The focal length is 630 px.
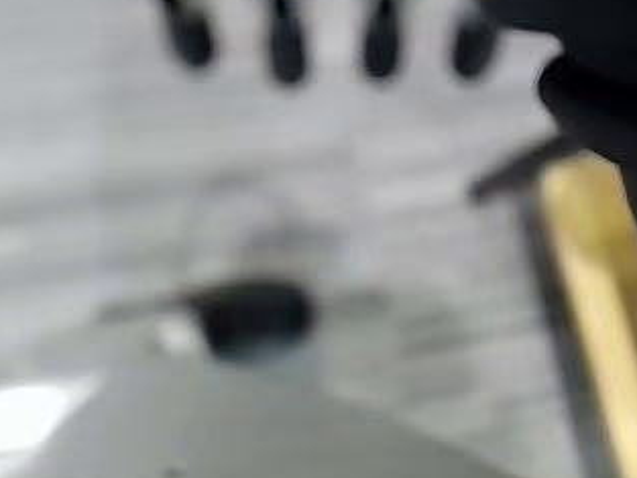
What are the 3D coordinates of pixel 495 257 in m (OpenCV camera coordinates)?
(0.163, 0.017, 0.577)

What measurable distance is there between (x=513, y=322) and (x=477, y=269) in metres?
0.057

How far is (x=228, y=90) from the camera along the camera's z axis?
0.576m

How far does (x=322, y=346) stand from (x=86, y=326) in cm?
19.8

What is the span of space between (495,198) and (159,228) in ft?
0.994

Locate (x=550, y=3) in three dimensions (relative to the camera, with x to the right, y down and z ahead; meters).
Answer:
(0.028, -0.028, 0.072)

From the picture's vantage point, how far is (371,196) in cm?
57.7

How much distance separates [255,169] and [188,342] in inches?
9.28

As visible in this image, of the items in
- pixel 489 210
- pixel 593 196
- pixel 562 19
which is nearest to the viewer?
pixel 562 19

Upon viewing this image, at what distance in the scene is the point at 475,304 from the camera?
0.573 metres

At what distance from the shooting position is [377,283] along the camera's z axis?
22.48 inches

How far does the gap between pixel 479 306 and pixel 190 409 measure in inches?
17.33

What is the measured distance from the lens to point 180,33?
0.158 meters

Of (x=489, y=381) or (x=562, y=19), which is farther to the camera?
(x=489, y=381)

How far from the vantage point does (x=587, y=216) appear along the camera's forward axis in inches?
19.36

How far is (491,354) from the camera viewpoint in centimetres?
56.9

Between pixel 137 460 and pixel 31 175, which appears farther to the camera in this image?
pixel 31 175

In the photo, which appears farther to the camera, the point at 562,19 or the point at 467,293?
the point at 467,293

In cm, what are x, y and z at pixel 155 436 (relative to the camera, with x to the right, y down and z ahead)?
(-3.9, 4.8, 16.4)

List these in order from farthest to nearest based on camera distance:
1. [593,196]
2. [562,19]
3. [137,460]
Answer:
[593,196]
[137,460]
[562,19]

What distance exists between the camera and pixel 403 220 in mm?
577

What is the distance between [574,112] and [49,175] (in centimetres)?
54.8

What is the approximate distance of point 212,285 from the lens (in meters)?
0.564
